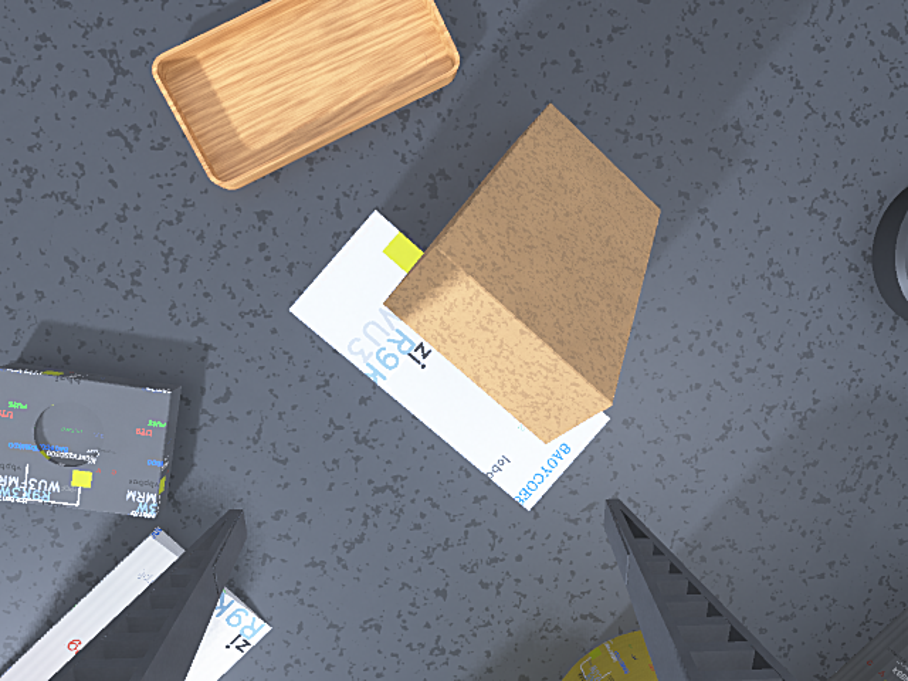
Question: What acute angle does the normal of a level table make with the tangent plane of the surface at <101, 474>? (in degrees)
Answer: 90°

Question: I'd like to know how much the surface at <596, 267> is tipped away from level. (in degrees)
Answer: 50°

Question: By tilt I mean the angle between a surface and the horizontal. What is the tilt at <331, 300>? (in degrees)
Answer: 0°

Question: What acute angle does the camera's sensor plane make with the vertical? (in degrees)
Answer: 81°

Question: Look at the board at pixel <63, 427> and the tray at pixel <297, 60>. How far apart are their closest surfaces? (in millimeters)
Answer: 105mm

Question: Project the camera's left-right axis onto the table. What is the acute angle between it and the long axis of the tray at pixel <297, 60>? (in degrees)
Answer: 27°

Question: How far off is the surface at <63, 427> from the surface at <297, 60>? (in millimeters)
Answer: 217mm

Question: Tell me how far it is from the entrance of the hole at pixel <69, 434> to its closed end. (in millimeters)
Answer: 3mm

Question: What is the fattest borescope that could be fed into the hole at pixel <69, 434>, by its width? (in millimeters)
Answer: 33mm

